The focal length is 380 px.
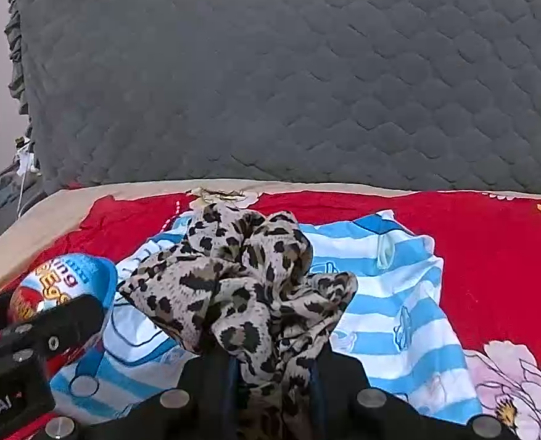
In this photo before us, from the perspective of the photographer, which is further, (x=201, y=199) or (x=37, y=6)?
(x=37, y=6)

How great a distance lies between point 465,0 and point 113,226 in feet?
2.085

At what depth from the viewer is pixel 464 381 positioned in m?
0.202

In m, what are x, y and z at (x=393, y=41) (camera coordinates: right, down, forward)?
(0.183, -0.270, 0.503)

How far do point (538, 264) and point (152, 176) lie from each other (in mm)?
648

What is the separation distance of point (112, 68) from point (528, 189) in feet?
2.533

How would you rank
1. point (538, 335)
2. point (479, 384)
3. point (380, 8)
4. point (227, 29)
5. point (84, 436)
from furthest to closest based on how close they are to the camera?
point (227, 29) → point (380, 8) → point (538, 335) → point (479, 384) → point (84, 436)

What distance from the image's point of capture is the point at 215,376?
0.085 meters

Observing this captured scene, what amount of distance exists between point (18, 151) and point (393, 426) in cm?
133.1

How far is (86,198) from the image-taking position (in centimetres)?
66.3

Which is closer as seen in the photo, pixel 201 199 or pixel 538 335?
pixel 538 335

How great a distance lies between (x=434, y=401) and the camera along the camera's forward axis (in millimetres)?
207

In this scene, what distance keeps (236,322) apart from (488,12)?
23.31 inches

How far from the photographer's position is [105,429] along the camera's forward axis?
0.217 feet

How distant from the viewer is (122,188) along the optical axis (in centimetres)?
68.1

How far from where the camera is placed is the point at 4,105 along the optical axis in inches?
42.54

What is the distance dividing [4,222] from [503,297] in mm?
1024

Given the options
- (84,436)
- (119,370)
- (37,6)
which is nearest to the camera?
(84,436)

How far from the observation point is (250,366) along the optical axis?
91 mm

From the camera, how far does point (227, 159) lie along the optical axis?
0.650 meters

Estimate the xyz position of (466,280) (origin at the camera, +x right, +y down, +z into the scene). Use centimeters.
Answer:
(19.8, 6.0, 34.2)

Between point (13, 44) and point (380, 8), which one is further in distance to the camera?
point (13, 44)

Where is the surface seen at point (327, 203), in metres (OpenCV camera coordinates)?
(0.078, -0.023, 0.518)
